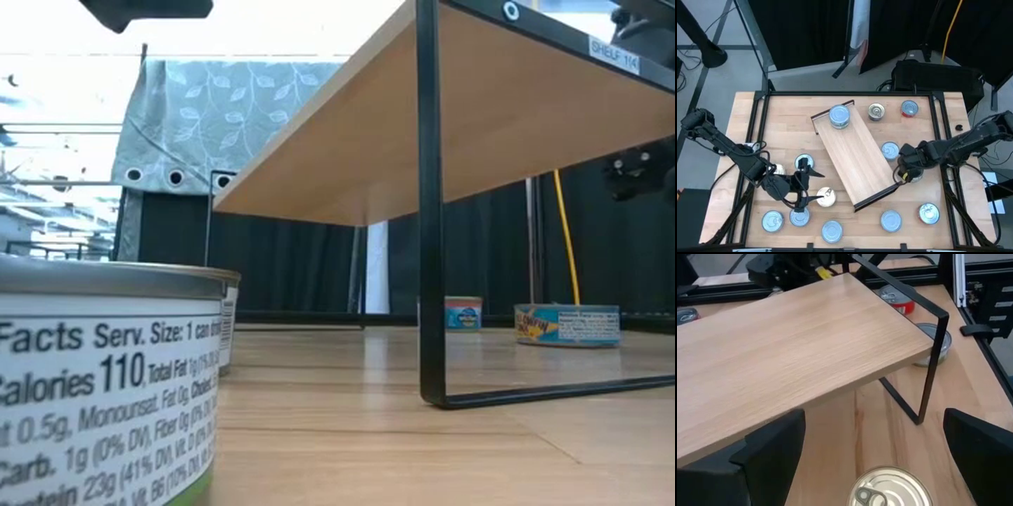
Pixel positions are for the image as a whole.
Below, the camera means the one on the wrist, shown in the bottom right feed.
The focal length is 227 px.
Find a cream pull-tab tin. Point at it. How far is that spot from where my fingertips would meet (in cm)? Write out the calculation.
Where the fingertips would meet: pixel (872, 422), depth ≈ 11.0 cm
Cream pull-tab tin: pixel (891, 488), depth ≈ 23.3 cm
Ahead = object depth - fingertip depth = 23.3 - 11.0 = 12.3 cm
Right of the fingertips ≈ 3.2 cm
Down from the fingertips ≈ 9.0 cm
Distance = √(ahead² + right² + down²) = √(12.3² + 3.2² + 9.0²) = 15.6 cm
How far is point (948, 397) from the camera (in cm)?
35.2
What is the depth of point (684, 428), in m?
0.177
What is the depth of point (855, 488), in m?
0.233
